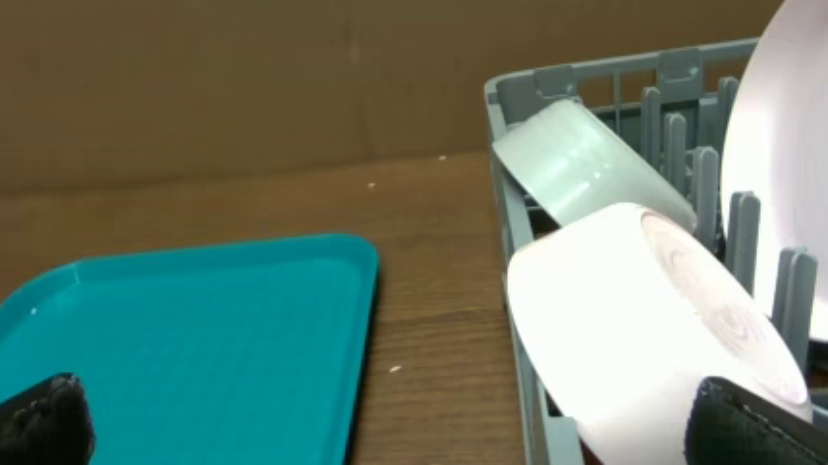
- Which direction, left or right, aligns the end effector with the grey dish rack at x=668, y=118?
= right
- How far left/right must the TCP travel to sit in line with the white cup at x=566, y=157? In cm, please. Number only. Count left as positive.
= -8.5
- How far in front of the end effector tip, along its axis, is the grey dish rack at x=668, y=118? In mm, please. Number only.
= 299
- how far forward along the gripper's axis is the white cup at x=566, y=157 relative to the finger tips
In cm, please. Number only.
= 20.7
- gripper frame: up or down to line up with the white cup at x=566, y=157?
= down
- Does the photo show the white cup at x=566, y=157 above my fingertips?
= yes
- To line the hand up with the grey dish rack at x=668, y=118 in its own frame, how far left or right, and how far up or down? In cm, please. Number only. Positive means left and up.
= -17.4, -5.5
